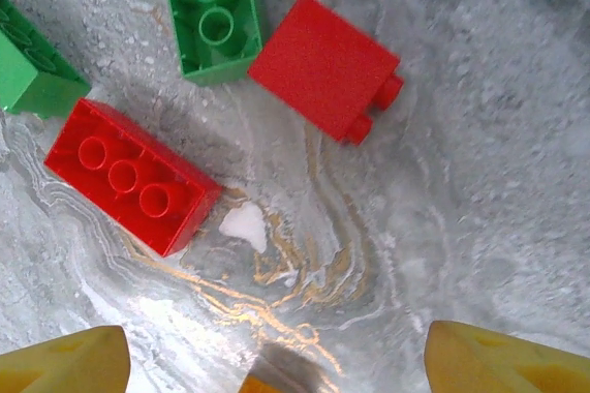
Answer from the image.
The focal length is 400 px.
If I poke the green lego near (8, 55) on its right side, will it slide toward the centre of the photo? no
If a sheet slid horizontally across the camera's lens and covered the red lego near (318, 63) before the green lego near (8, 55), which side did it come in from, left or right? right
